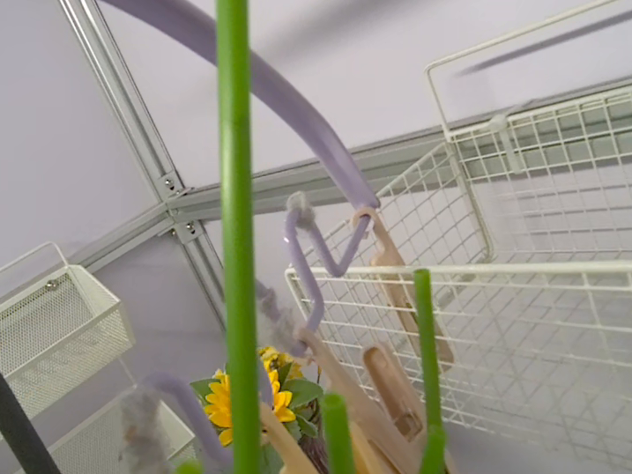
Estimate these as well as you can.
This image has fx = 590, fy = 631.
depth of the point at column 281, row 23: 497 millimeters.
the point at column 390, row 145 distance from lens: 457 millimeters.
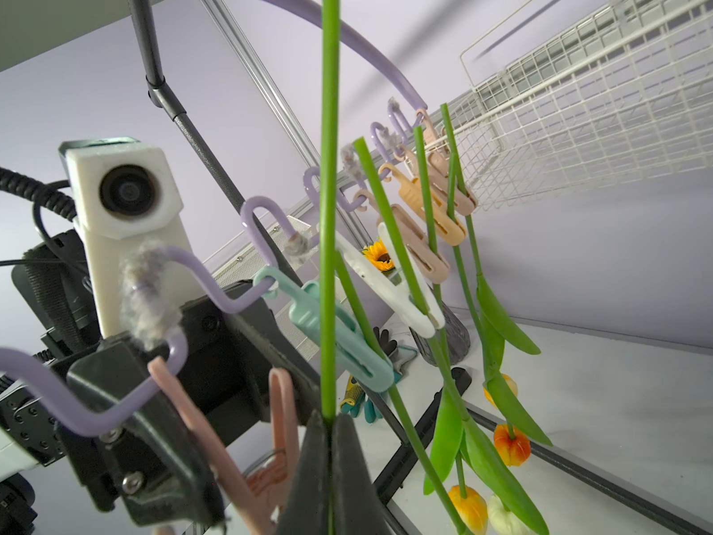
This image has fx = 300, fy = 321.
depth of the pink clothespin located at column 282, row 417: 105 millimeters.
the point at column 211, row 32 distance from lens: 675 millimeters.
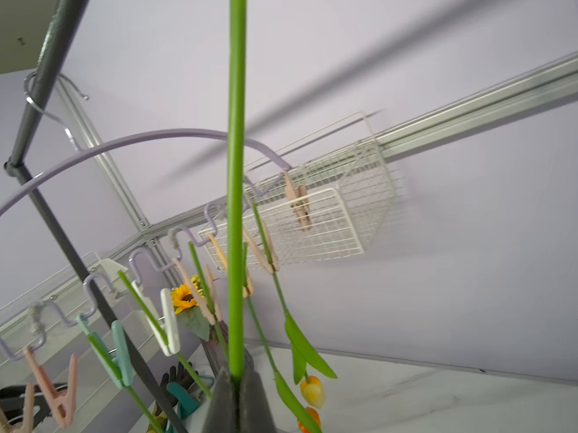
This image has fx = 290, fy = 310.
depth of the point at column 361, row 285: 599 millimeters.
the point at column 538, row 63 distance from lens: 361 millimeters.
